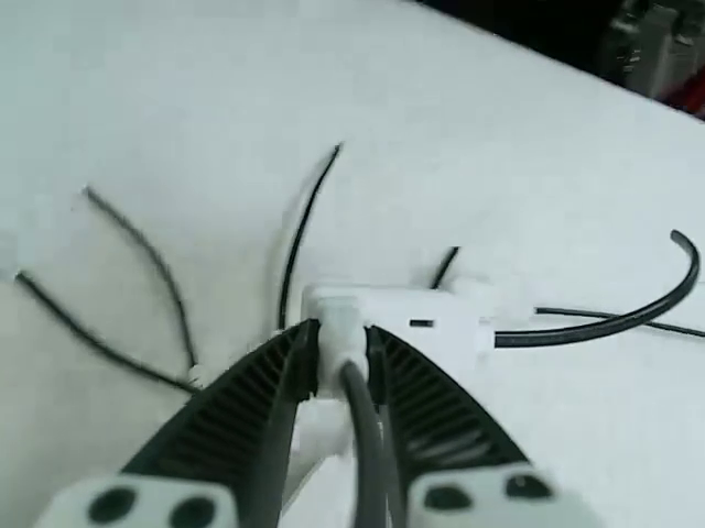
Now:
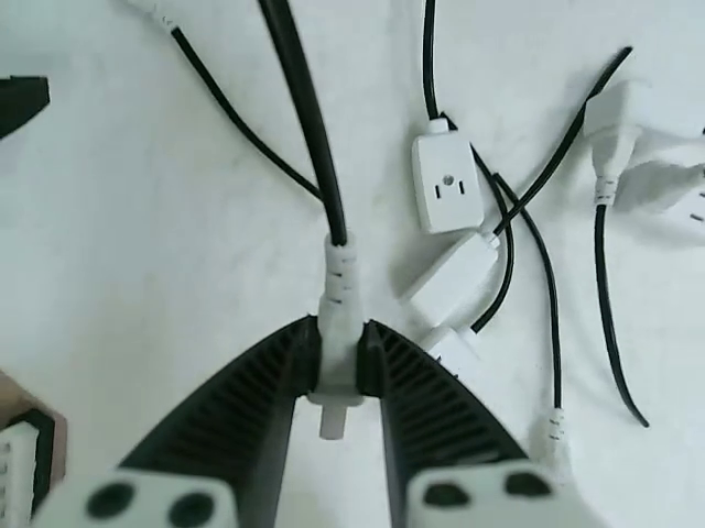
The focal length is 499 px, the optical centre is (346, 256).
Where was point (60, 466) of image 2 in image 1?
out of view
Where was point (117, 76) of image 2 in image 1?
out of view
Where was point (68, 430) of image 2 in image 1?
out of view
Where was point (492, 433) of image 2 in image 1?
on the gripper
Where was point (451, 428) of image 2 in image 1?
on the gripper
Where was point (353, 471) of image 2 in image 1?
out of view
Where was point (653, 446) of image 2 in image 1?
out of view
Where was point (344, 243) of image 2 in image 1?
moved
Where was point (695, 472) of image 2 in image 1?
out of view
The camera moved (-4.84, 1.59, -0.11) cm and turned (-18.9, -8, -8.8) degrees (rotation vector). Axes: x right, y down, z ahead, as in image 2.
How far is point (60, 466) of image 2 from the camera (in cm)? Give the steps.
In image 1: out of view, so can't triangulate
Depth by eye ≈ 25.6 cm
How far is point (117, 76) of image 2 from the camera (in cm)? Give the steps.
In image 1: out of view, so can't triangulate
Depth by eye ≈ 27.8 cm
